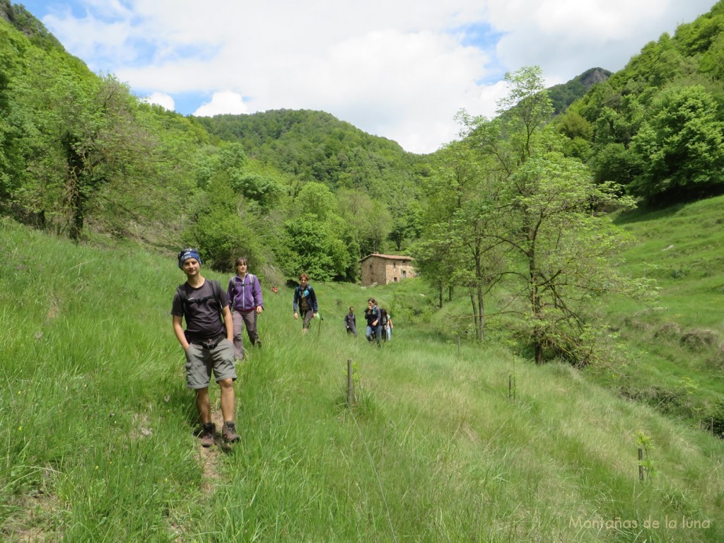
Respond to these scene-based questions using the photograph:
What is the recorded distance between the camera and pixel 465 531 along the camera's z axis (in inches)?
99.1

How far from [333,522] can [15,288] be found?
5291mm

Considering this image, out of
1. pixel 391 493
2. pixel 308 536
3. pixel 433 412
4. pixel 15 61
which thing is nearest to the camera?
pixel 308 536

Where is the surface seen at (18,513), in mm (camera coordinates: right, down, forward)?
(-1953, 1375, 2094)

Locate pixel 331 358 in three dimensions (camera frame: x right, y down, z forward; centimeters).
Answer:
(-54, 152, 644)

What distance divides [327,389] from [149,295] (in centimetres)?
479

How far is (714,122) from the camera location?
108 feet

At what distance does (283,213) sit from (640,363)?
40891mm

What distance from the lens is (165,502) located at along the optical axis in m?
2.37

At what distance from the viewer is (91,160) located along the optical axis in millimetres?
14352

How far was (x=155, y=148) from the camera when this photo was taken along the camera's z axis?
15367 mm

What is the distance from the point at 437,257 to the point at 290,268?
30.7 meters

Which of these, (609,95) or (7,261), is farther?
(609,95)

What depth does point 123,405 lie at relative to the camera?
10.7 feet

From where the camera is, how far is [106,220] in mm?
16062

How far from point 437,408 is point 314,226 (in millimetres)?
43884

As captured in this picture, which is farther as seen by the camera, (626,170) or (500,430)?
(626,170)

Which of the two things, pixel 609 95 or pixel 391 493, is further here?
pixel 609 95

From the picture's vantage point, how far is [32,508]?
7.06 ft

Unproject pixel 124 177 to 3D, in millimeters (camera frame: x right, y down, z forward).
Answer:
(-9689, -3844, 15016)

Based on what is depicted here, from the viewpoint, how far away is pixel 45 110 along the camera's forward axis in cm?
1534

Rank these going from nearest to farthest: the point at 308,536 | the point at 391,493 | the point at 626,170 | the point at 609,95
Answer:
the point at 308,536 → the point at 391,493 → the point at 626,170 → the point at 609,95

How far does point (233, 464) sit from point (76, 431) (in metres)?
1.14
